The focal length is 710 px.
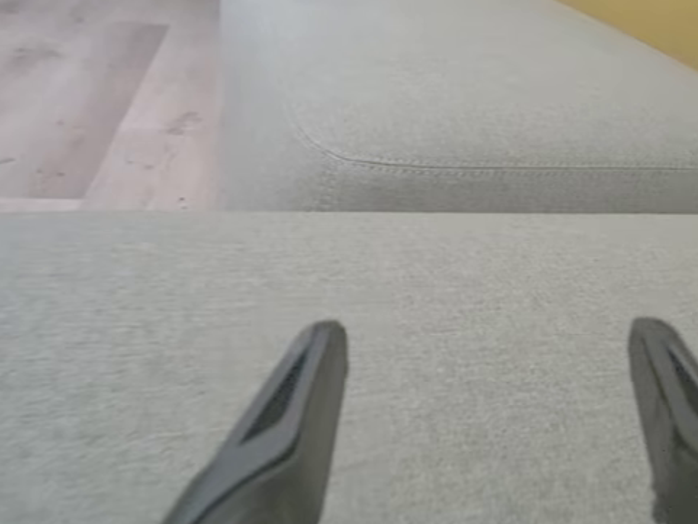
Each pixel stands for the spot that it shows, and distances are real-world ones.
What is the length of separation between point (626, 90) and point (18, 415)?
0.600 meters

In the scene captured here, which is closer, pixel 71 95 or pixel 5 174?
pixel 5 174

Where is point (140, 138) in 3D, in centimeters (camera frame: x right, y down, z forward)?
(-38.1, -23.0, 142.1)

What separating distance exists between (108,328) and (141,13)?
89.14 inches

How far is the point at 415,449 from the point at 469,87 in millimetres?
470

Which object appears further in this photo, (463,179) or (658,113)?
(658,113)

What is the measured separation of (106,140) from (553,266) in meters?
1.250

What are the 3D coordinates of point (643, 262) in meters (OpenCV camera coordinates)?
(0.133, 0.000, 0.306)

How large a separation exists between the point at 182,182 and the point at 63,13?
124.8 centimetres

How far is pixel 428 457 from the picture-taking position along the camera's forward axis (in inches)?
7.44

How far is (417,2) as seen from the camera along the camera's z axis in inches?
35.11

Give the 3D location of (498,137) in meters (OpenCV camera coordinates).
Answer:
(0.117, -0.099, 0.548)

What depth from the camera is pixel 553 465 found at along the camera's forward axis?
0.186 metres

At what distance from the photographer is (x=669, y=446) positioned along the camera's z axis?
80 mm

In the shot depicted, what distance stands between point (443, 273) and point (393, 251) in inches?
1.11

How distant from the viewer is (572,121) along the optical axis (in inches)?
22.83

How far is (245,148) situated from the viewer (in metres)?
0.696

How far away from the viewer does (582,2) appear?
1347 mm

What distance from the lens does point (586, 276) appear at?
11.28 inches

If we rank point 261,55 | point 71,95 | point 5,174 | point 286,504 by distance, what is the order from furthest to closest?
point 71,95
point 5,174
point 261,55
point 286,504

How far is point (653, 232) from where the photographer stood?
35.0cm

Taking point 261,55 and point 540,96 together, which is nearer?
point 540,96

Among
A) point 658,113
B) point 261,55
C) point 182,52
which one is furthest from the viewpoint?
point 182,52
